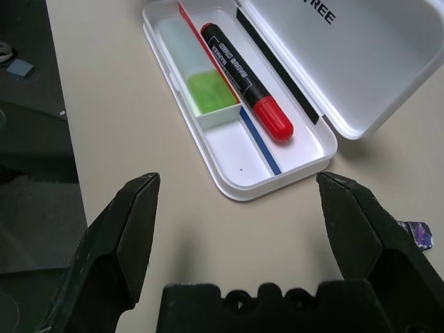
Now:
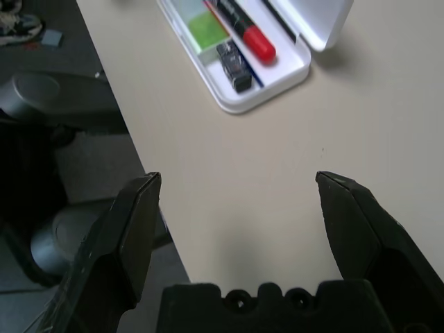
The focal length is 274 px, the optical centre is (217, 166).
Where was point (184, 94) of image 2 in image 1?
[172, 163]
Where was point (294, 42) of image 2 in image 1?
[314, 124]
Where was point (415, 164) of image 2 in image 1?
out of view
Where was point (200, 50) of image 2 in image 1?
[199, 113]
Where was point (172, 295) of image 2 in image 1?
on the gripper
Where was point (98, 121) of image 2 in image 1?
[48, 168]
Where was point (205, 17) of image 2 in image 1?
[211, 76]
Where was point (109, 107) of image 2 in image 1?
[66, 152]
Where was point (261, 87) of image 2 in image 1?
[273, 170]
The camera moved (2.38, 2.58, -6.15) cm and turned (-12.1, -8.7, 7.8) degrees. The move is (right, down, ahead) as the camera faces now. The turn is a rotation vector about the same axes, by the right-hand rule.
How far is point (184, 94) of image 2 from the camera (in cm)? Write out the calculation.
In image 1: (172, 163)
Lens distortion: small
Without the rotation = (172, 163) rotated by (12.1, 8.7, -7.8) degrees = (210, 108)
Shift in x = 210 - 184 = 26 px
Pixels from centre = 210 - 217 = -7 px
Depth = (focal length · move right - pixels from centre · move ahead) / shift = (274 · 2.38 - (-7) · (-6.15)) / 26 = (652.12 - 43.05) / 26 = 609.07 / 26 = 23.4 cm
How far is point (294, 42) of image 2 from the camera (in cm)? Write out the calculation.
In image 1: (314, 124)
Lens distortion: small
Without the rotation = (314, 124) rotated by (12.1, 8.7, -7.8) degrees = (360, 38)
Shift in x = 360 - 294 = 66 px
Pixels from centre = 360 - 217 = 143 px
Depth = (focal length · move right - pixels from centre · move ahead) / shift = (274 · 2.38 - 143 · (-6.15)) / 66 = (652.12 - (-879.45)) / 66 = 1531.57 / 66 = 23.2 cm
